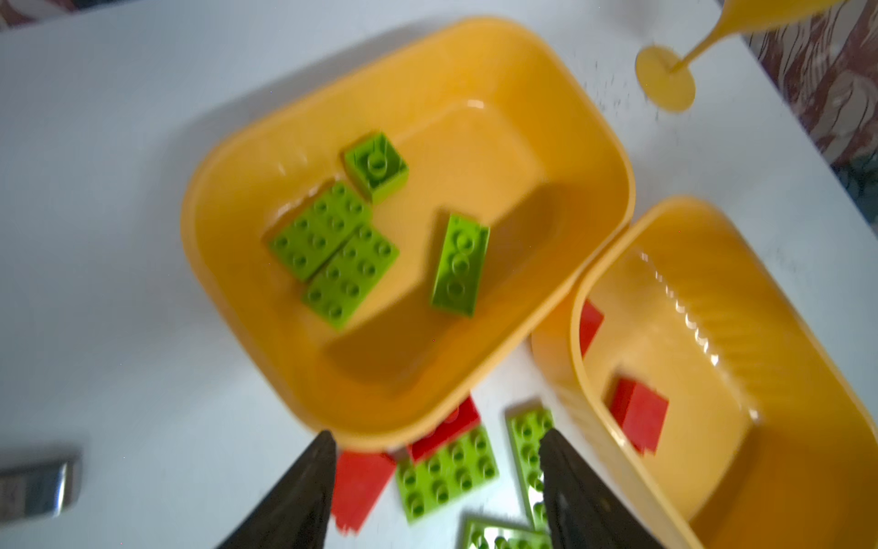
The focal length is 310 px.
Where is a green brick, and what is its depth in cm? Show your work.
Pixel: (434, 481)
Edge pixels: (400, 495), (492, 452)
Size in pixels = sqrt((492 - 400)**2 + (495 - 452)**2) = 102 px
Real size ~ 6.2 cm
Distance = focal length * real size / size in pixels = 310 * 6.2 / 102 = 18.8 cm
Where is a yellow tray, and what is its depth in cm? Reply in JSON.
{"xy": [510, 149], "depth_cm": 26.3}
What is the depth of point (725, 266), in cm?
22.7
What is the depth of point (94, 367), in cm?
17.2
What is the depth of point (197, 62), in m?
0.220
